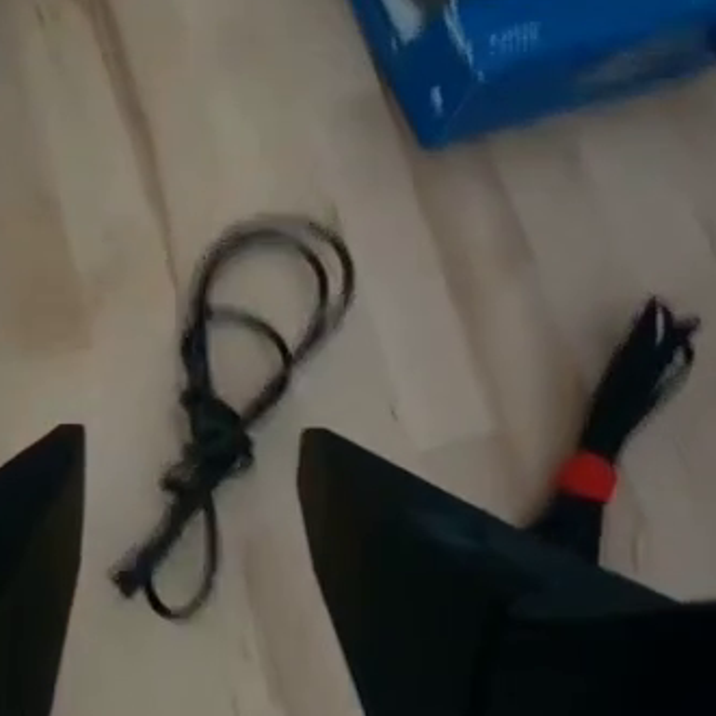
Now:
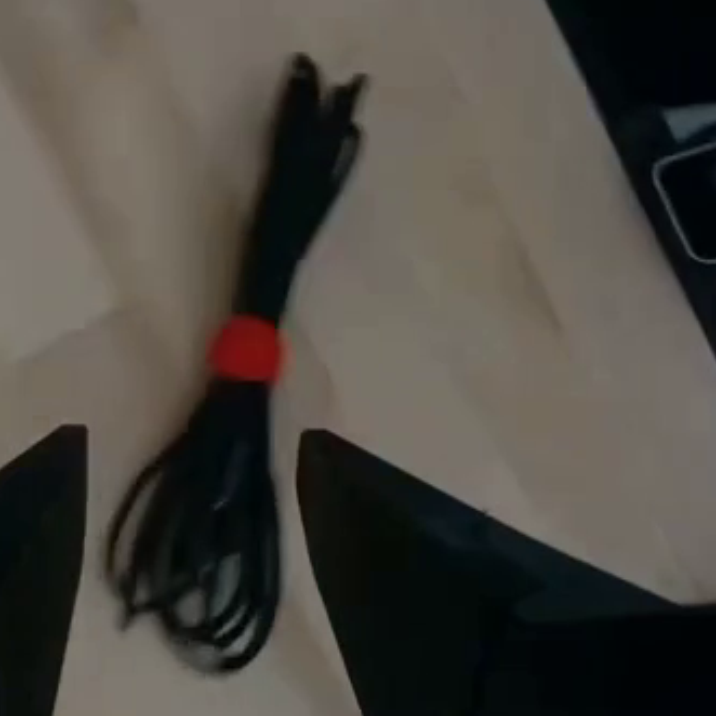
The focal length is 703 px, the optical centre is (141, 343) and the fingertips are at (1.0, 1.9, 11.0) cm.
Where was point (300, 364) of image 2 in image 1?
[622, 497]
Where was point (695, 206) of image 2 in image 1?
out of view
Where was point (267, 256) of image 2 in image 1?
[608, 420]
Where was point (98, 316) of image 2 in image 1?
[480, 436]
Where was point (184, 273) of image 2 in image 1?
[542, 419]
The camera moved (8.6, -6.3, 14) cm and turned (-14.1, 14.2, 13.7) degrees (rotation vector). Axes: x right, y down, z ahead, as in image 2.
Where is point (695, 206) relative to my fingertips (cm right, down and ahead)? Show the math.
In image 1: out of view, so can't triangulate
Depth ~ 25.9 cm
Right of the camera ~ 20.7 cm
Down from the camera ~ -5.1 cm
From the fingertips = (right, down, depth) - fingertips = (20.7, -5.1, 25.9) - (1.0, 1.9, 11.0) = (19.7, -7.0, 14.9) cm
Is that point where the fingertips would close? no
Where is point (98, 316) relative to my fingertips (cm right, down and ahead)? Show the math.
In image 1: (480, 436)
Lens distortion: small
With the camera's turn undone = (480, 436) rotated by (14.1, -14.2, -13.7) degrees = (279, 205)
Disparity in x = 279 - 98 = 181 px
Pixels from centre = 279 - 141 = 138 px
Depth = (focal length * move right - pixels from centre * move ahead) / disparity = (703 * 8.6 - 138 * 14) / 181 = (6045.8 - 1932) / 181 = 4113.8 / 181 = 22.7 cm
Right of the camera = (x - centre x) * depth / focal length = (98 - 141) * 22.7 / 703 = -1.4 cm
Down from the camera = (y - centre y) * depth / focal length = (316 - 343) * 22.7 / 703 = -0.9 cm
From the fingertips = (right, down, depth) - fingertips = (-1.4, -0.9, 22.7) - (1.0, 1.9, 11.0) = (-2.4, -2.8, 11.7) cm
Is that point where the fingertips would close? no
